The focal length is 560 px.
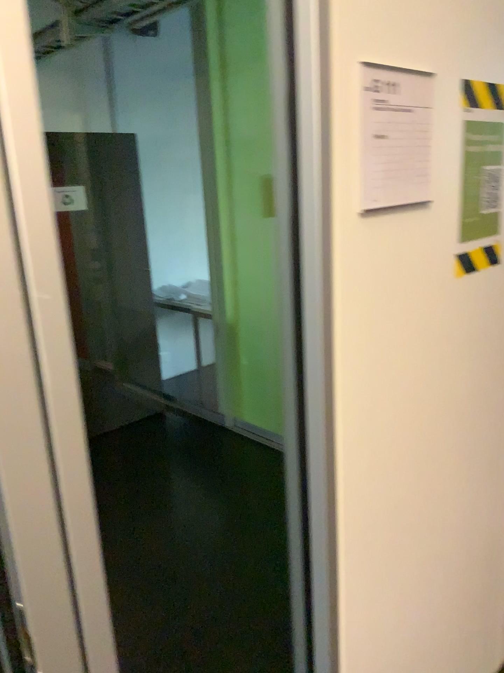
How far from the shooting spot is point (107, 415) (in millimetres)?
3721

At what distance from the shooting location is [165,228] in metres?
4.48

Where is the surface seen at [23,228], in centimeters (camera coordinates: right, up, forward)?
(-21, 9, 52)

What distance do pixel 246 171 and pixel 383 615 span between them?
99.3 inches

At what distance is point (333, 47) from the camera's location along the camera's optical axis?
0.78 metres

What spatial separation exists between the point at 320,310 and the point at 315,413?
6.9 inches

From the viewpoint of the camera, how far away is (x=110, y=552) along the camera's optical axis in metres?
2.47

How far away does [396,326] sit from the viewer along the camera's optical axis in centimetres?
100

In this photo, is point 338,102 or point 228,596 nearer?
point 338,102

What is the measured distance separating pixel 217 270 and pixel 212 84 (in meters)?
1.06

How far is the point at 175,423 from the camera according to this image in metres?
3.84

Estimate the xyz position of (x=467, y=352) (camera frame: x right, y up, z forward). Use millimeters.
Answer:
(473, -51, 1225)

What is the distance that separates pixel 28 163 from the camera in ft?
1.68

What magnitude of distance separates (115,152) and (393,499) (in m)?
3.00

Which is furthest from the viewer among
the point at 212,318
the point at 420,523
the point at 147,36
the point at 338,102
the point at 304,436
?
the point at 147,36

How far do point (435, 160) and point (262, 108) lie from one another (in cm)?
214

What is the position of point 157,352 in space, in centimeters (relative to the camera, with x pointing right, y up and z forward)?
(-75, -19, 450)

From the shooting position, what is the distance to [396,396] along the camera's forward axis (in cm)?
104

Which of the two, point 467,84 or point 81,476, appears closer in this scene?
point 81,476

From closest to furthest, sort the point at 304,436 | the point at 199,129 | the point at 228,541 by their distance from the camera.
the point at 304,436, the point at 228,541, the point at 199,129

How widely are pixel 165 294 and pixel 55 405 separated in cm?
393

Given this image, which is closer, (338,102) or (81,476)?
(81,476)

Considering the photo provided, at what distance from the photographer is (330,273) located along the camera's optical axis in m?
0.85
